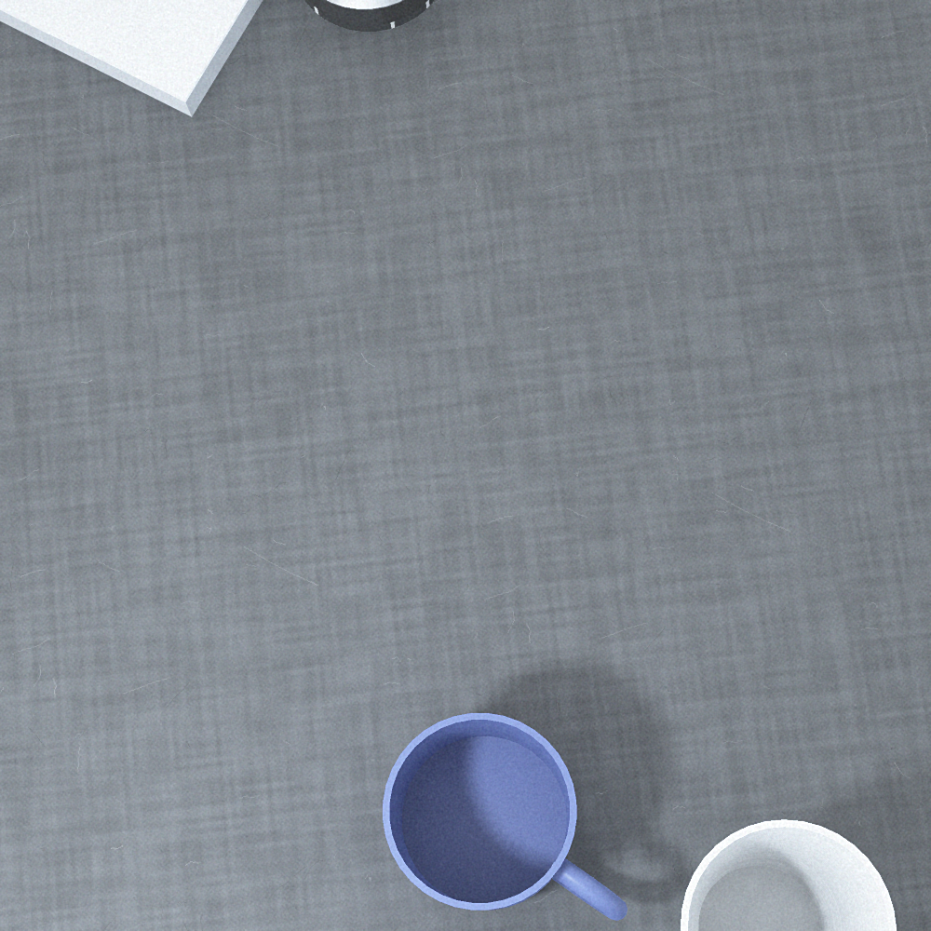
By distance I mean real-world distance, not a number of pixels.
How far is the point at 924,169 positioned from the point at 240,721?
0.455 m

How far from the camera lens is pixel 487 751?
0.923 meters

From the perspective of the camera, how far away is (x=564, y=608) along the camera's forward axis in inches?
37.08

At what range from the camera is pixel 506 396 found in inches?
38.12

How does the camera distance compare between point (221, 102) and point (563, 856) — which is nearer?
point (563, 856)

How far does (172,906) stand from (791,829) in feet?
1.008

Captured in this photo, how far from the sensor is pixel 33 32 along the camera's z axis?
1.014 metres

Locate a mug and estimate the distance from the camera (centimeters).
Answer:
(486, 816), 91.5 centimeters

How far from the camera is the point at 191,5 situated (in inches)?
39.50

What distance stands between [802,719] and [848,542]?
92 mm

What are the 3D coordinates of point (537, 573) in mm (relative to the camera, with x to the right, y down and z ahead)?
(36, 54, 946)

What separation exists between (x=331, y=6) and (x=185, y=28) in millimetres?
79

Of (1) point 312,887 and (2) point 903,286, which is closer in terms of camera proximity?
(1) point 312,887

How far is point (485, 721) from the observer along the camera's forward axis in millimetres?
854

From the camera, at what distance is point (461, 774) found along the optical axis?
92.1 cm

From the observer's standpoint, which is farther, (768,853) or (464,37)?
(464,37)

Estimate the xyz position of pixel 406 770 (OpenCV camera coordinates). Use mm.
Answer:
(-27, 141, 872)

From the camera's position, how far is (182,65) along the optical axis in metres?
0.995
